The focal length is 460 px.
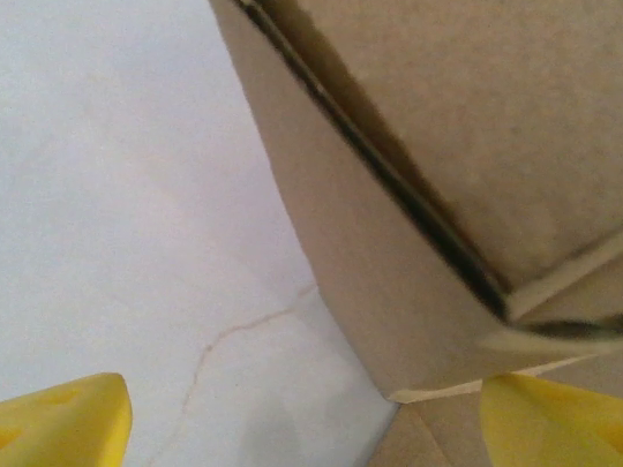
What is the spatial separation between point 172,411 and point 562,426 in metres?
0.150

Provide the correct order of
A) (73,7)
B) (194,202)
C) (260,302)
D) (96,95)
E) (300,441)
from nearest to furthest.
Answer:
1. (300,441)
2. (260,302)
3. (194,202)
4. (96,95)
5. (73,7)

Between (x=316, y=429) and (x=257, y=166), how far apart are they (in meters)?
0.117

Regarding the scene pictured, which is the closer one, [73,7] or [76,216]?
[76,216]

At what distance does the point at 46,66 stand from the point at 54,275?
0.129m

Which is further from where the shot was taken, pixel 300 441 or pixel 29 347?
pixel 29 347

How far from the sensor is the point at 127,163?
0.223 metres

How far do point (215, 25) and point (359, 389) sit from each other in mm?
204

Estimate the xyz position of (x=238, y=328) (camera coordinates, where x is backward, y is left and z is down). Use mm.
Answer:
(-189, 31, 39)

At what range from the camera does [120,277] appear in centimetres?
20.2

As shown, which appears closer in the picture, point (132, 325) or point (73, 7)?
point (132, 325)

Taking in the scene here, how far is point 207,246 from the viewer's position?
0.203 metres

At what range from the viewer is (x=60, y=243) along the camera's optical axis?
21.1 centimetres

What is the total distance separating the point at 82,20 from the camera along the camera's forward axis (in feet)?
0.862

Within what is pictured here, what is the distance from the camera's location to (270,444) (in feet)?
0.564

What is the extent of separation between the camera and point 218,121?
22.6cm

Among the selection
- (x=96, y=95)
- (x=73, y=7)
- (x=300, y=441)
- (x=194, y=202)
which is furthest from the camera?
(x=73, y=7)

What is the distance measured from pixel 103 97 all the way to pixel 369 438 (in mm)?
213

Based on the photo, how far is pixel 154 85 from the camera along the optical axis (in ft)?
0.783

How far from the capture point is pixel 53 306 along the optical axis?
0.200 metres

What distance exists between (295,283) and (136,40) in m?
0.171

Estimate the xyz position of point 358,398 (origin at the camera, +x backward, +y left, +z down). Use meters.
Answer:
(-0.175, -0.018, 0.063)

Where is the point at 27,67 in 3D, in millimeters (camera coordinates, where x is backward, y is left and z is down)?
(-254, 165, -96)
